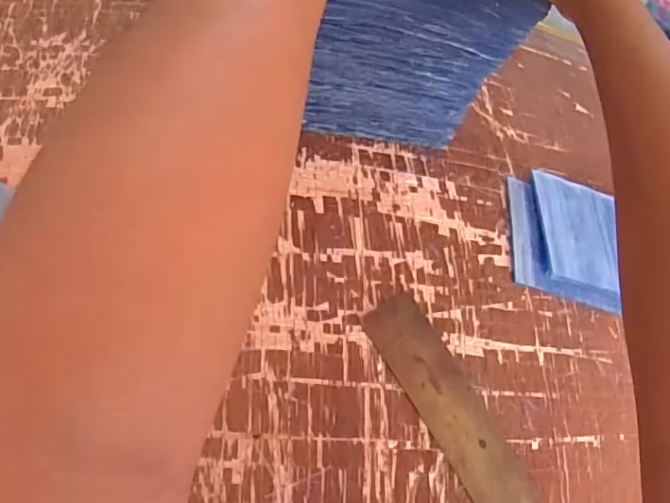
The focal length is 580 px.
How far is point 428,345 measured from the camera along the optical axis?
0.404m

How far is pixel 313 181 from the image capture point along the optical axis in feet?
1.459

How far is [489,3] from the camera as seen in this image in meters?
0.364

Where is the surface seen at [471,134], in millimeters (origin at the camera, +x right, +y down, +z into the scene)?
(130, -111, 531)

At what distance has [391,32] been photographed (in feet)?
1.284

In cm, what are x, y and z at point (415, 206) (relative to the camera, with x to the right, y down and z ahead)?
(6.5, -3.6, 46.4)

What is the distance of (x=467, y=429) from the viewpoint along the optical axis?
1.246ft

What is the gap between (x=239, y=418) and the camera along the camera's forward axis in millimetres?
339

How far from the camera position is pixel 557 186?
502 millimetres

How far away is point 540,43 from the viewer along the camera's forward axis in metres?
0.666

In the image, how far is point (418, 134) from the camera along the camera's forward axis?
19.28 inches
